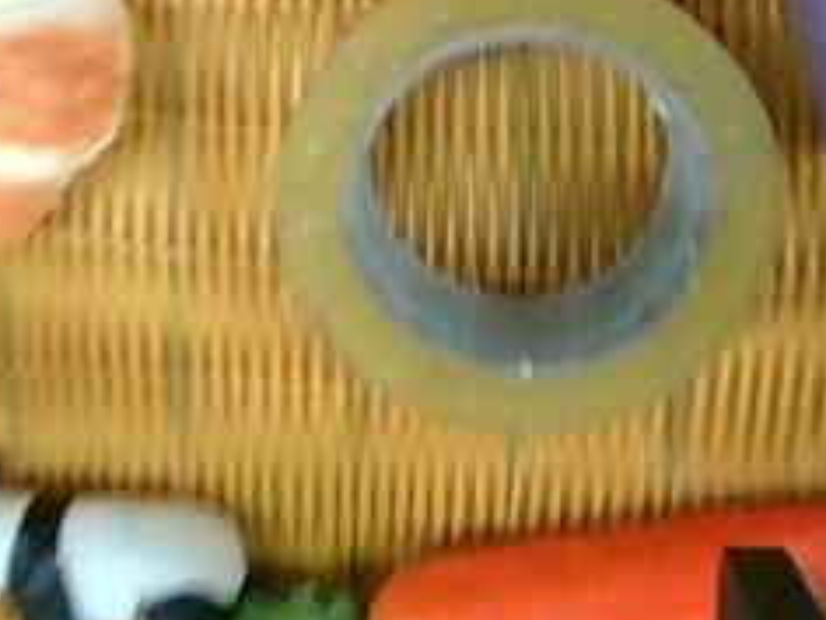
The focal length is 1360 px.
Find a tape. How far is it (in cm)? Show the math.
Location: (621, 341)
Endpoints: (302, 103), (761, 286)
Size in the image = √((761 − 302)² + (286 − 103)²) = 494 px
True size ≈ 11.2 cm
Depth = focal length × true size / size in the image = 1360 × 11.2 / 494 = 30.8 cm
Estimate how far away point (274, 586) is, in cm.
37.4
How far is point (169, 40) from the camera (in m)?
0.35
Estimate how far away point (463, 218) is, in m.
0.36
